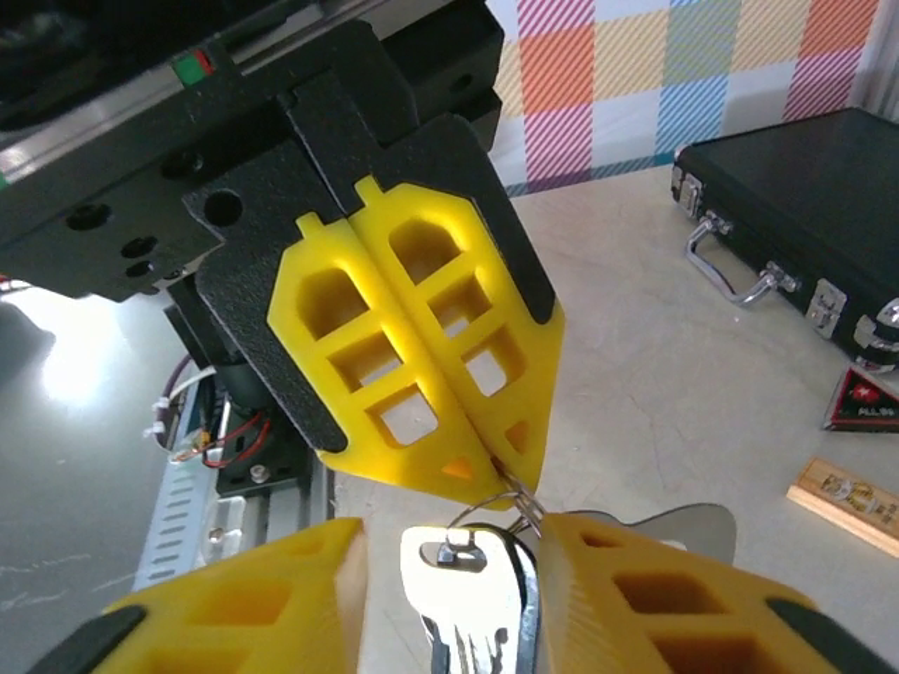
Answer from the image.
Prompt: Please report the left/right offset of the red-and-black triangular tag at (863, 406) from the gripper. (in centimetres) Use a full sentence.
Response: Measured sideways from the fingers, the position of the red-and-black triangular tag at (863, 406) is 28.1 cm right.

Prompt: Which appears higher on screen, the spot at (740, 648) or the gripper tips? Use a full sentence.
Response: In the frame, the gripper tips appear higher than the spot at (740, 648).

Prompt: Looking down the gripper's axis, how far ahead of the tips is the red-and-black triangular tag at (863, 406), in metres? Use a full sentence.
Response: The remaining forward travel before the fingers are even with the red-and-black triangular tag at (863, 406) is 0.244 m.

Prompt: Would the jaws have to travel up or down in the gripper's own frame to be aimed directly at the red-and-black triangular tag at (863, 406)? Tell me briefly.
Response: Shift down.

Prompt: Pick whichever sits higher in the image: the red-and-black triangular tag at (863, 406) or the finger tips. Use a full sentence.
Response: The red-and-black triangular tag at (863, 406) is higher in the image.

